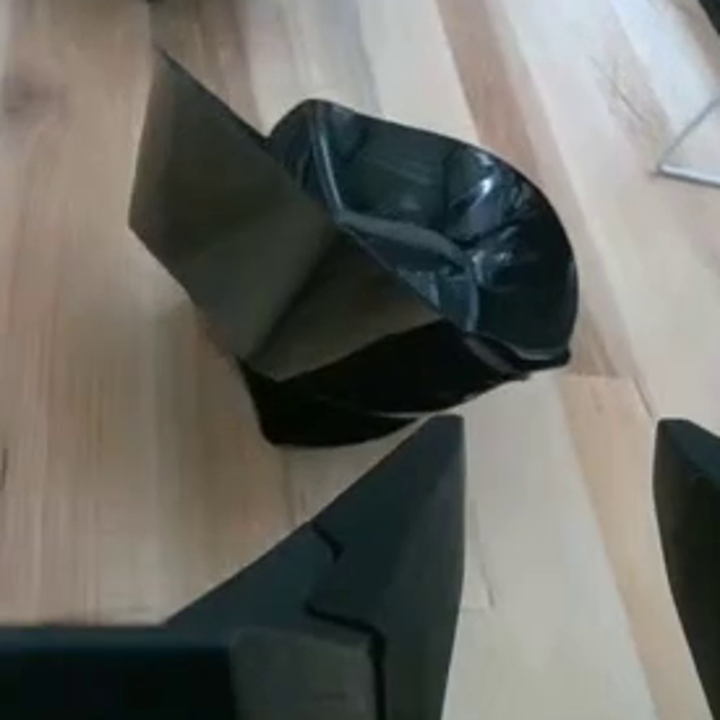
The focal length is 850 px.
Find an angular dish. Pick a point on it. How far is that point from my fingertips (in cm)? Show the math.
Where the fingertips would meet: pixel (563, 450), depth ≈ 10.9 cm
Angular dish: pixel (376, 262), depth ≈ 15.9 cm
Ahead = object depth − fingertip depth = 15.9 − 10.9 = 5.0 cm
Right of the fingertips ≈ -3.0 cm
Down from the fingertips ≈ -2.7 cm
Total distance = √(ahead² + right² + down²) = √(5.0² + (-3.0)² + (-2.7)²) = 6.4 cm
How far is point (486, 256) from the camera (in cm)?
23.2
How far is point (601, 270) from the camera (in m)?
0.348
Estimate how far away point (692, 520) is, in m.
0.090
